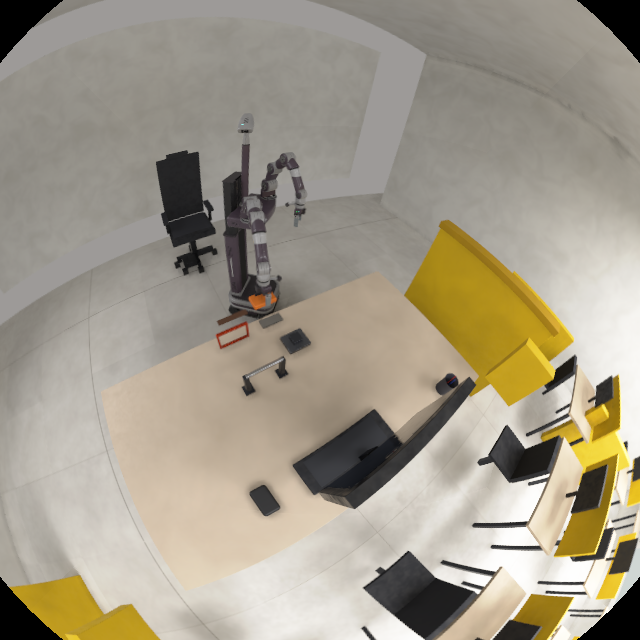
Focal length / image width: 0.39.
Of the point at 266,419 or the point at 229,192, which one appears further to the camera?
the point at 229,192

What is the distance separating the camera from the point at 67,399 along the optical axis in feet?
4.616

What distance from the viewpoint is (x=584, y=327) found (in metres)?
2.078

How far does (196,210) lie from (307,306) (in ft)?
6.790

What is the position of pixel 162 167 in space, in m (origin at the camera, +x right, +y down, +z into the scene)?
(-1.638, -1.586, 1.861)

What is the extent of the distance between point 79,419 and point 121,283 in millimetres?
1711

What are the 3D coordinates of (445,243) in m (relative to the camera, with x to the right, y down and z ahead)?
(1.083, -0.660, 1.878)

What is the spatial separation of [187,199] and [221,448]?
2.627m

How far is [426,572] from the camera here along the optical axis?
32.77 inches

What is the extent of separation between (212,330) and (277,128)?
3.761m

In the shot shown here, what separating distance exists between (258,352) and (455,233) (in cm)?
176.2

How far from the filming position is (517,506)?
143.3 cm

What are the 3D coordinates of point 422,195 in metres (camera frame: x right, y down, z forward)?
(1.794, -2.179, 3.698)

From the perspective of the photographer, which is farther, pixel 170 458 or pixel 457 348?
pixel 457 348

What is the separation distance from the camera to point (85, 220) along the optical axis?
96.75 inches

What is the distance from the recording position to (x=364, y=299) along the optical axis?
1739 millimetres

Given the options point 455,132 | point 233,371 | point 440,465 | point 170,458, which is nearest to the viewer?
point 170,458

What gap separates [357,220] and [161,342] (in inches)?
136.79

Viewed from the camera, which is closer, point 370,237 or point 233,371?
point 233,371

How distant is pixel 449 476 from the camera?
1.670 meters

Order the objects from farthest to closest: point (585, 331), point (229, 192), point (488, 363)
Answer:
1. point (585, 331)
2. point (488, 363)
3. point (229, 192)

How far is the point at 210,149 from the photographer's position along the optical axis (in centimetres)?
311.4

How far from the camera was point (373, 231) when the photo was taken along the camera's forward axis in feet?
12.528
